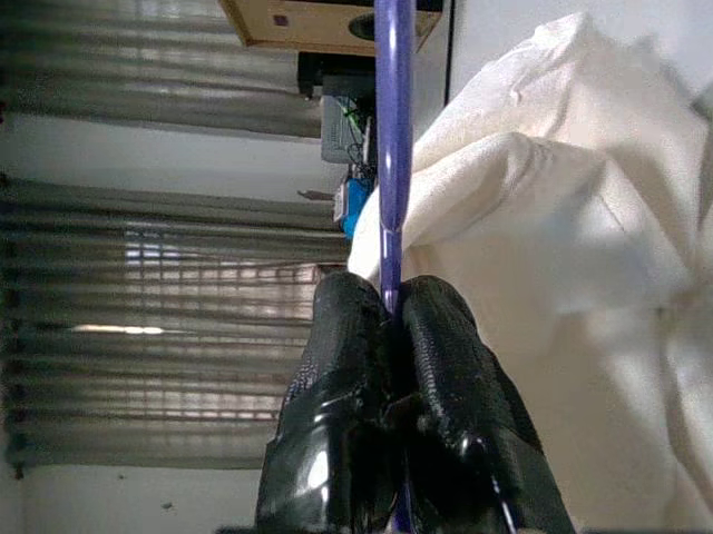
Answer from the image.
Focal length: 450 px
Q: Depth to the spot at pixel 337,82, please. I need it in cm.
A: Around 107.3 cm.
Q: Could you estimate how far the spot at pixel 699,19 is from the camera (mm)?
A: Roughly 222 mm.
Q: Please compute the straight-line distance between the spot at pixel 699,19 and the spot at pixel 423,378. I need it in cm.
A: Close to 26.4 cm.
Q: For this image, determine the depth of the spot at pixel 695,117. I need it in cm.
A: Looks like 21.0 cm.
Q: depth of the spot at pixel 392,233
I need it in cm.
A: About 8.1 cm.
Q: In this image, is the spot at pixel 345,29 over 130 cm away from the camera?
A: Nope.
